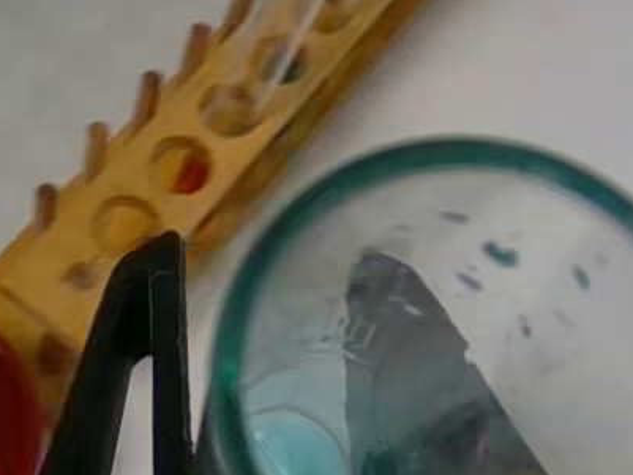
- true distance the spot at (324,13) to the spot at (163,122): 3.1 inches
- true distance the spot at (335,112) to the spot at (27,308): 8.3 inches
- true distance the spot at (32,302) to the spot at (307,0): 6.1 inches
- depth reading for the spot at (32,302): 11.7 inches
- estimated depth of the spot at (307,0): 14.9 inches
- range to the spot at (599,161): 19.7 inches
